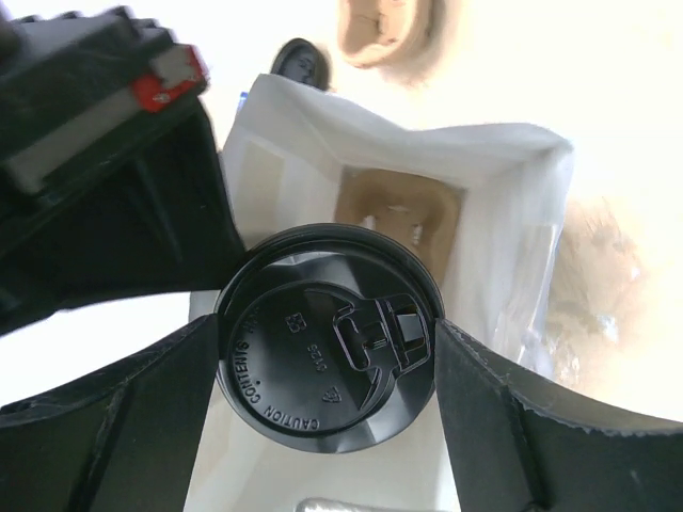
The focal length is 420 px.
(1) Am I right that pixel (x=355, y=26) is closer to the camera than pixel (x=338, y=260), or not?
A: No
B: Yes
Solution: A
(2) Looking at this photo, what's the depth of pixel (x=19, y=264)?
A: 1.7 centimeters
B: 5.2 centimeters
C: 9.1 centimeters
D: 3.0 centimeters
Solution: C
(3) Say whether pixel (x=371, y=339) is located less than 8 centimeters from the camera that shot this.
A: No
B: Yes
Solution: A
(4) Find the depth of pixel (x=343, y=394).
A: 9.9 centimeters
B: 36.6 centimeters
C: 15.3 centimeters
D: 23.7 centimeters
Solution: C
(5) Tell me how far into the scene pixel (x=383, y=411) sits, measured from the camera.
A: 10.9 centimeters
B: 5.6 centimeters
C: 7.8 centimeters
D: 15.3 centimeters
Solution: D
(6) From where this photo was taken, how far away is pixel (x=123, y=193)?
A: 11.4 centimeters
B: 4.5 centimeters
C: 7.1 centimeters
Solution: A
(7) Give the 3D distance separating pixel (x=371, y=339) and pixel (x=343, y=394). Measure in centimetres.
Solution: 2.4 centimeters
